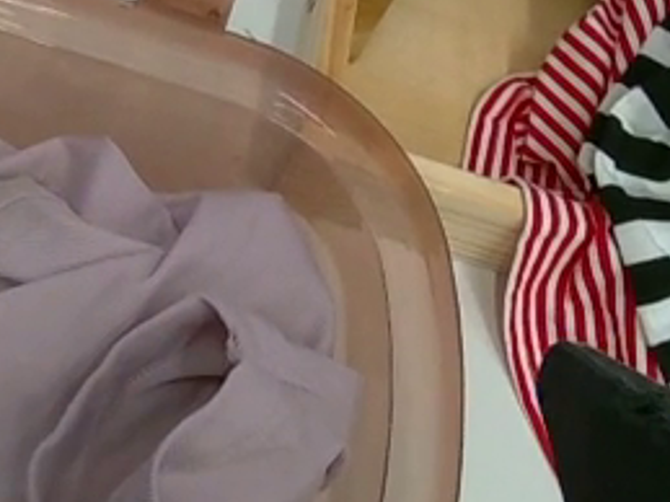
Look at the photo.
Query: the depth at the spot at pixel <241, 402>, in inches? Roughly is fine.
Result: Close to 12 in.
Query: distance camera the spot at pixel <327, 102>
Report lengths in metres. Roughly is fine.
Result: Its depth is about 0.40 m.
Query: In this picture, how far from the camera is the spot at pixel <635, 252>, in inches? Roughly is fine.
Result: Somewhere near 19 in.
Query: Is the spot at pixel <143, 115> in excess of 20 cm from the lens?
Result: yep
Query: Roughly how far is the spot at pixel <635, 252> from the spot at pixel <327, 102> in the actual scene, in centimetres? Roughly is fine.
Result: I get 17 cm.
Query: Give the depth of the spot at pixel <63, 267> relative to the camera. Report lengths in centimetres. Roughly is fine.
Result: I'd say 34 cm.
